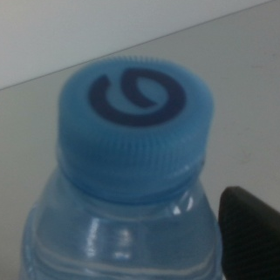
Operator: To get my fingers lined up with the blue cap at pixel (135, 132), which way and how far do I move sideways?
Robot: Best guess: 0.039 metres to the right.
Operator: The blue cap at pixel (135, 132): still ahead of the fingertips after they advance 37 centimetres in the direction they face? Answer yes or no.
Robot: No
